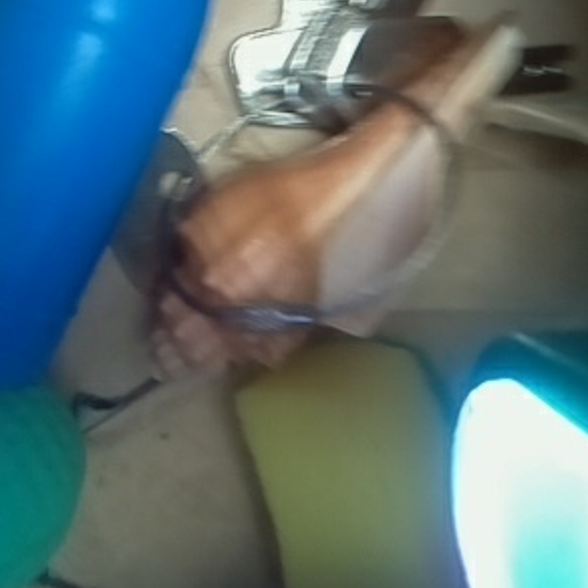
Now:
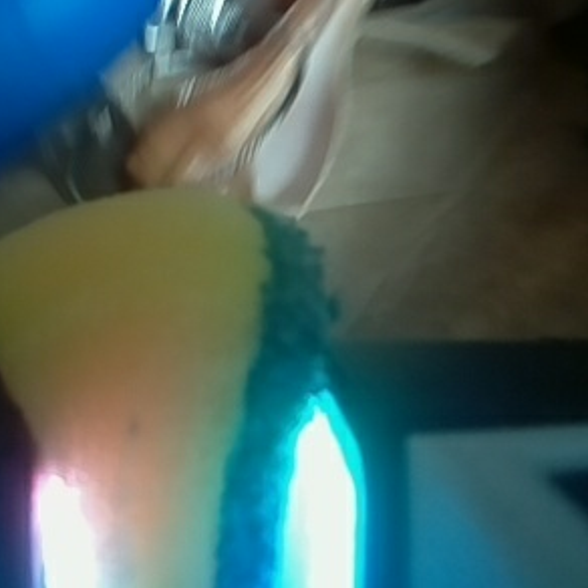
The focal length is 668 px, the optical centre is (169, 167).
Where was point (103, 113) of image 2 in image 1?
[187, 174]
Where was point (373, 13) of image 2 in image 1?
[503, 97]
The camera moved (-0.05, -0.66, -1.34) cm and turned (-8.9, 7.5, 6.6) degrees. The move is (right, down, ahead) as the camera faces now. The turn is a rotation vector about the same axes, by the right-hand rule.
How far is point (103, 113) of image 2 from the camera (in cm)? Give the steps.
In image 1: (187, 174)
Lens distortion: small
Without the rotation = (187, 174) rotated by (8.9, -7.5, -6.6) degrees = (94, 72)
Parallax in y = 72 - 113 = -41 px
Pixels from centre = 72 - 167 = -95 px
Depth = (focal length * move down - pixels from centre * move ahead) / parallax = (668 * (-0.66) - (-95) * (-1.34)) / (-41) = (-440.88 - 127.3) / (-41) = -568.18 / (-41) = 13.9 cm
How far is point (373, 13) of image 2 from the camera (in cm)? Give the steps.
In image 1: (503, 97)
Lens distortion: too large to triangulate
Depth by eye ≈ 13.6 cm
